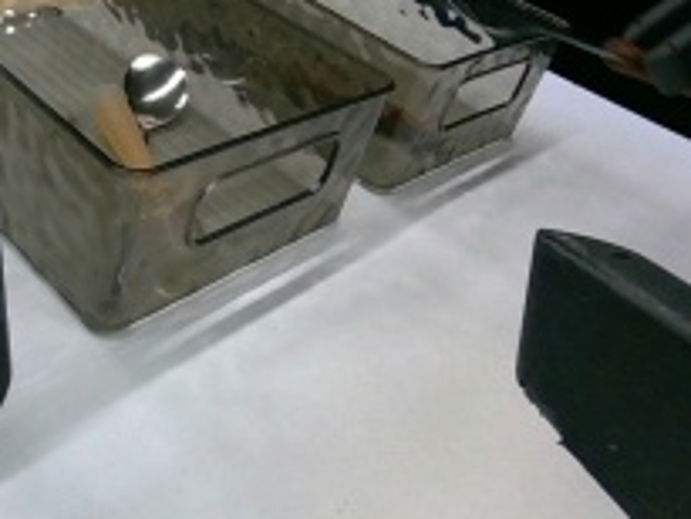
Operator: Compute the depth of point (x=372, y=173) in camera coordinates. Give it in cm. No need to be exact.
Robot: 40 centimeters.
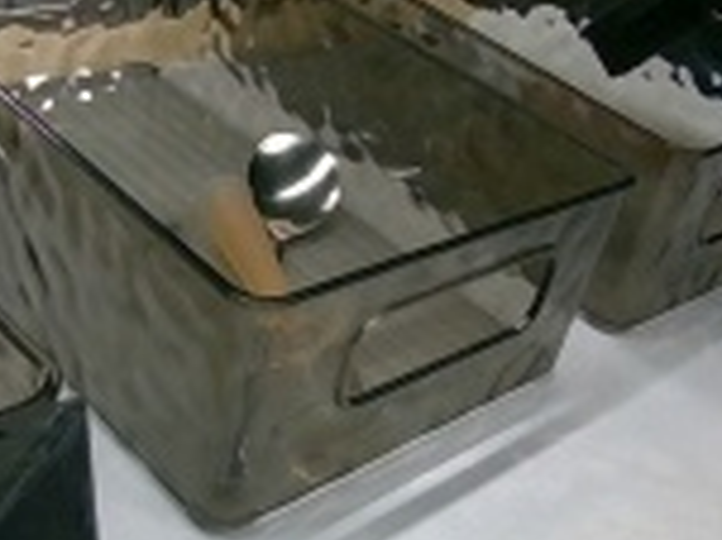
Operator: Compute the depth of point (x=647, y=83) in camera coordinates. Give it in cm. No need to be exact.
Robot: 52 centimeters.
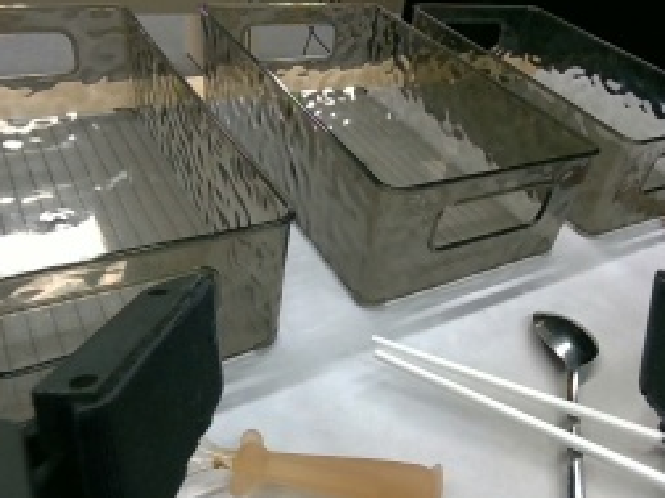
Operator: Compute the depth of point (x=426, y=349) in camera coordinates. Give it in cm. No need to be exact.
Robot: 29 centimeters.
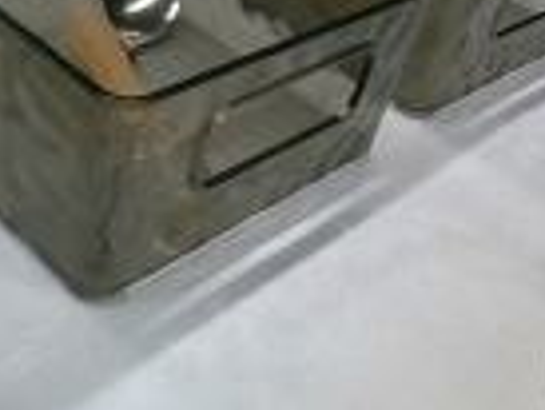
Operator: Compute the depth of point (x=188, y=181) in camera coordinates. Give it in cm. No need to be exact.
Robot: 26 centimeters.
